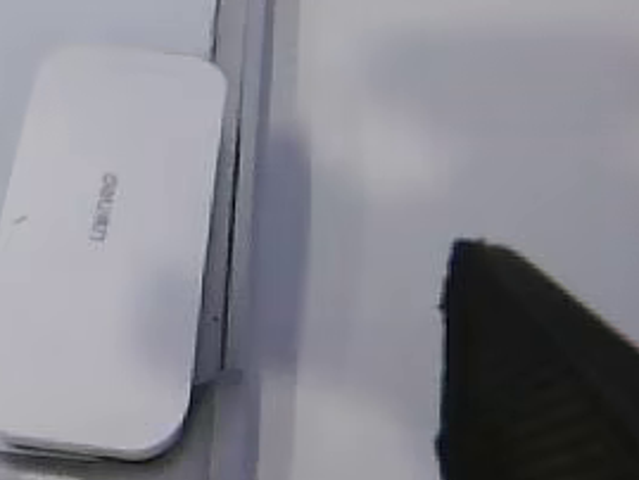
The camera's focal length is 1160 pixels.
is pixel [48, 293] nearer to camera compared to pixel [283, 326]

Yep.

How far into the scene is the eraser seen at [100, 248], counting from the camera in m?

0.330 m.

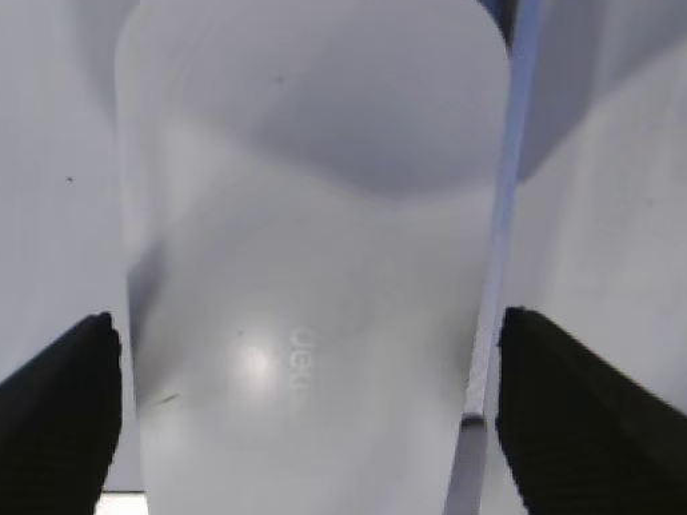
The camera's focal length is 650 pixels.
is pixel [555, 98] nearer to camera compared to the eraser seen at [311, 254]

Nope.

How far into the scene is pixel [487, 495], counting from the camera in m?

0.198 m.

